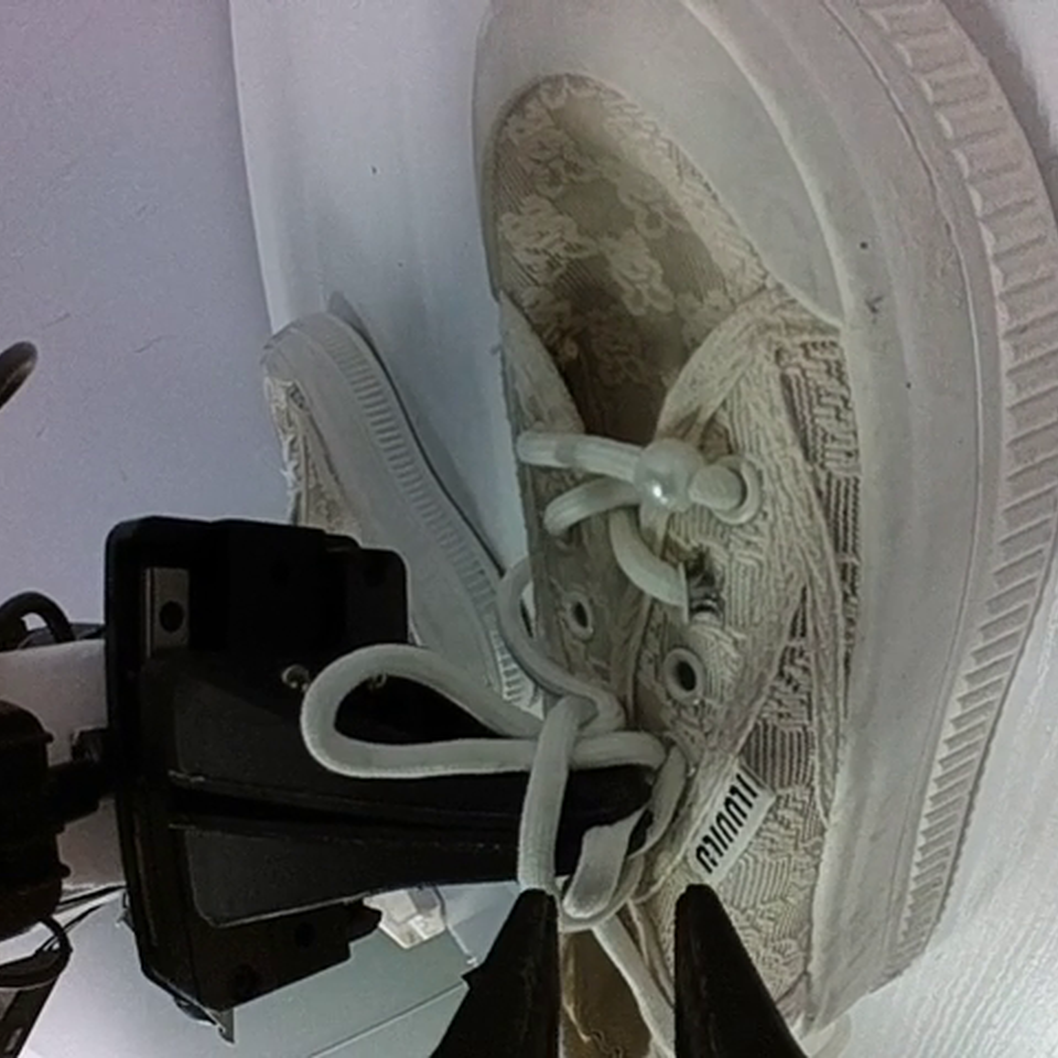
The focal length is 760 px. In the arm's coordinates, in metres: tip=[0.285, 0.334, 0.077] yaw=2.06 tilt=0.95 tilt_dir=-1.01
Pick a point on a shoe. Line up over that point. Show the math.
Shoe: at (779, 270)
Going straight down, the gripper lands at: (766, 826)
Gap right in the image ≈ -0.014 m
Gap up in the image ≈ 0.076 m
Image right, in the arm's axes = (cos(yaw), sin(yaw)) = (cos(2.06), sin(2.06)) = (-0.470, 0.883)
Image up, in the arm's axes = (-sin(yaw), cos(yaw)) = (-0.883, -0.470)
Move = gap right × image right + gap up × image up = -0.014 × (-0.470, 0.883) + 0.076 × (-0.883, -0.470) = (-0.061, -0.048) m
Target = tip + move = (0.285, 0.334) + (-0.061, -0.048) = (0.224, 0.286) m
Length of the move = √((-0.061)² + (-0.048)²) = 0.078 m
Lined up already (within 0.02 m)? 0.078 ≥ 0.02, so no
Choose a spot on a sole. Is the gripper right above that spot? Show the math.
Sole: at (402, 508)
Going straight down, the gripper lands at: (766, 826)
Gap right in the image ≈ -0.241 m
Gap up in the image ≈ -0.059 m (as if seen from straight overhead; perspective puts the point's pixel above the landing spot)
Image right, in the arm's axes = (cos(yaw), sin(yaw)) = (cos(2.06), sin(2.06)) = (-0.470, 0.883)
Image up, in the arm's axes = (-sin(yaw), cos(yaw)) = (-0.883, -0.470)
Move = gap right × image right + gap up × image up = -0.241 × (-0.470, 0.883) + (-0.059) × (-0.883, -0.470) = (0.165, -0.185) m
Target = tip + move = (0.285, 0.334) + (0.165, -0.185) = (0.450, 0.149) m
Length of the move = √(0.165² + (-0.185)²) = 0.248 m
Lined up (within 0.02 m)? 0.248 ≥ 0.02, so no
